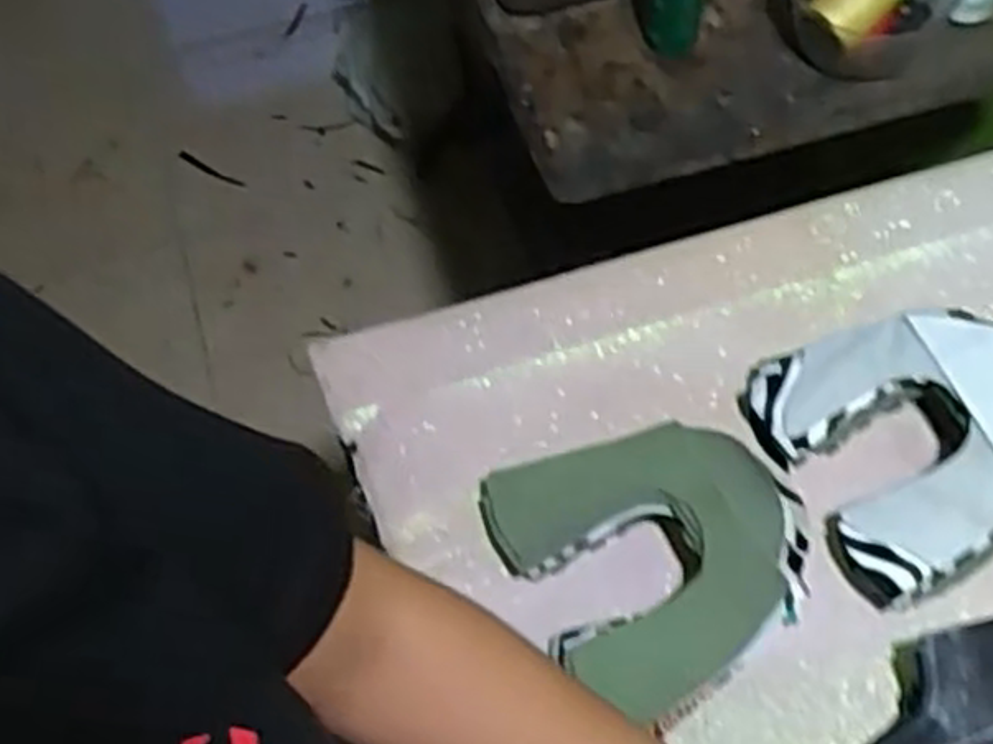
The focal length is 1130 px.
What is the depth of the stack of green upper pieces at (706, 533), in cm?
64.5
